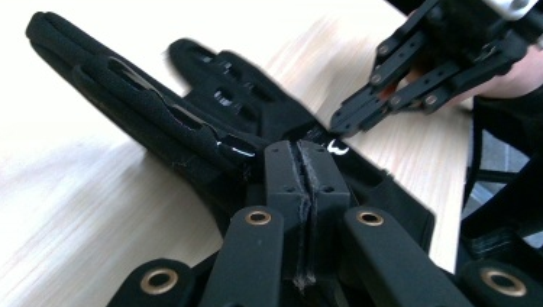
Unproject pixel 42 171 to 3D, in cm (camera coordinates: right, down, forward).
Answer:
(-11.2, 0.9, 15.1)

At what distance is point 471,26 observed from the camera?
190 millimetres

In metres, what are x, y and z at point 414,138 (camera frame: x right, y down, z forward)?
(0.131, -0.014, 0.289)

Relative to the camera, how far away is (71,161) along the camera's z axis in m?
0.158

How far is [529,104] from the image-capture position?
0.839 ft

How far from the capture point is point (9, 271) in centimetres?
12.8

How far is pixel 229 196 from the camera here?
0.117m

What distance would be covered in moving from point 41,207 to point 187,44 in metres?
0.135

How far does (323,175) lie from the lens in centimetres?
8.6

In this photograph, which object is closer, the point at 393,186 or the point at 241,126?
the point at 241,126

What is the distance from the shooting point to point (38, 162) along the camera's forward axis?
0.498 ft

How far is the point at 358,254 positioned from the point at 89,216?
0.448 ft

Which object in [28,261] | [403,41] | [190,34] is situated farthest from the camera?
[190,34]

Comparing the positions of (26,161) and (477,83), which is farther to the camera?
(477,83)

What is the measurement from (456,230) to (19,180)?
29.1 centimetres

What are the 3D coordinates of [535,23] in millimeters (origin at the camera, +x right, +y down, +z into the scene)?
(153, -75, 182)

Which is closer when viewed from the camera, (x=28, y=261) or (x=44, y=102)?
(x=28, y=261)

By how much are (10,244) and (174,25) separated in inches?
6.94

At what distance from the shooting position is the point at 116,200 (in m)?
0.159

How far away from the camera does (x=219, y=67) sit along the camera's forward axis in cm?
21.9

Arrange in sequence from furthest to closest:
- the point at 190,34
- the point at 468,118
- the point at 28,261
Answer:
the point at 468,118
the point at 190,34
the point at 28,261

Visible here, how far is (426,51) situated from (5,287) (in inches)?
10.46
